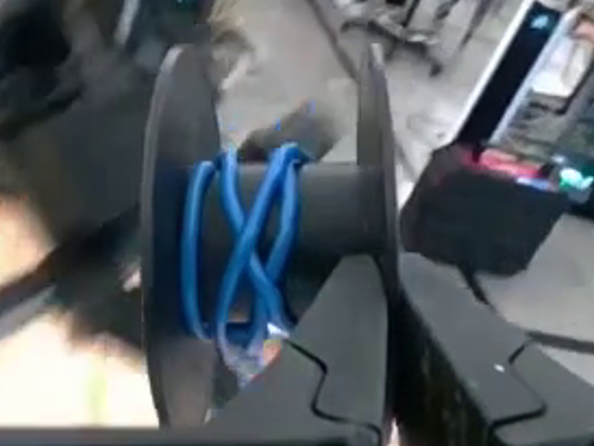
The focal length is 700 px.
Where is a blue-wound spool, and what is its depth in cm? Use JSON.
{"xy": [260, 270], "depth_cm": 12.0}
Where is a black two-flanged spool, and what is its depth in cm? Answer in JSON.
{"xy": [347, 227], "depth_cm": 12.0}
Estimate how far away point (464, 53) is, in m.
4.840
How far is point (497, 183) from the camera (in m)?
2.344
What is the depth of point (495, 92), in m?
2.564
